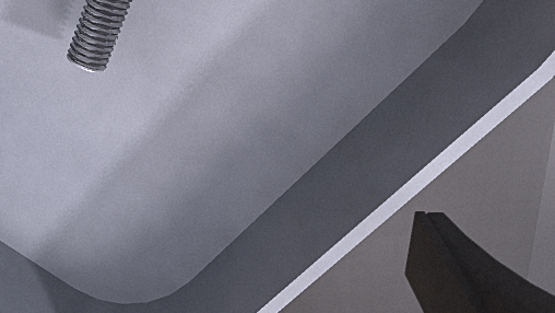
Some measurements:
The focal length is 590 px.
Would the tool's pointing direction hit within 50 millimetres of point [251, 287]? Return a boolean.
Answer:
False
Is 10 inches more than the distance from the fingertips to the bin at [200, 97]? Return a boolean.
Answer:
True
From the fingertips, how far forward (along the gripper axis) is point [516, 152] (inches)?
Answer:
Approx. 5.9 inches
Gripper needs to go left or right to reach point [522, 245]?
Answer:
Right
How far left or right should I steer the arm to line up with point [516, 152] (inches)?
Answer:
5.9 inches to the right
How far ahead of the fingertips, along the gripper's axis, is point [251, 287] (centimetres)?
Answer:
Approx. 10.7 centimetres
